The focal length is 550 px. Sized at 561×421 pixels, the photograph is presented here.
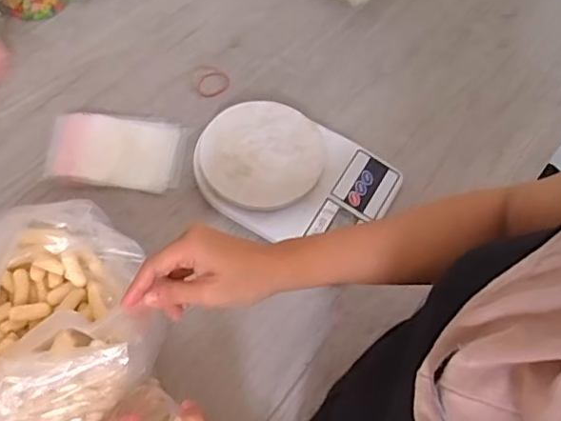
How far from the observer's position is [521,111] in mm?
731

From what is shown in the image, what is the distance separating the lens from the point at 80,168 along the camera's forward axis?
614 millimetres

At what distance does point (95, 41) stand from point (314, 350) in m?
0.483

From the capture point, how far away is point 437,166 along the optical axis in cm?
69.3

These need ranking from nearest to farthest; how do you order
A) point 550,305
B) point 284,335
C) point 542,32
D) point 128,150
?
point 550,305
point 284,335
point 128,150
point 542,32

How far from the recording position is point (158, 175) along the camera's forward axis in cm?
62.8

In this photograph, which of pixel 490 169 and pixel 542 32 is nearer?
pixel 490 169

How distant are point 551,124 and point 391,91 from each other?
0.679 ft

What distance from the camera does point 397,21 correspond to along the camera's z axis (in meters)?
0.778

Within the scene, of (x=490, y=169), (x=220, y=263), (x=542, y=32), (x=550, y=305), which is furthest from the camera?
(x=542, y=32)

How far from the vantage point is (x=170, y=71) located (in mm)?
713

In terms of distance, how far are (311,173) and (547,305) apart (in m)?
0.381

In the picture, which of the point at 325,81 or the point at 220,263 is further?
the point at 325,81

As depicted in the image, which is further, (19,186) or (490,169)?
(490,169)

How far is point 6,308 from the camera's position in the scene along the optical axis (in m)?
0.477

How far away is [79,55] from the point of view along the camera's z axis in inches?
27.74

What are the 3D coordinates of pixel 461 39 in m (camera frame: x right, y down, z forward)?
(0.251, -0.238, 0.774)

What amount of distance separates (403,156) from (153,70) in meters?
0.338

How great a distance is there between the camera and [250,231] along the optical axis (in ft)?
1.990

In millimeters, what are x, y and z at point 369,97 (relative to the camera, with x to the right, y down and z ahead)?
(115, -148, 727)

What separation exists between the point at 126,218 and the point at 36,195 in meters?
0.105

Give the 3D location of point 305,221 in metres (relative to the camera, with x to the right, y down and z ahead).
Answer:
(0.026, 0.012, 0.600)

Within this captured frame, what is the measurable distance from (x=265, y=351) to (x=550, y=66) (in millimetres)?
555
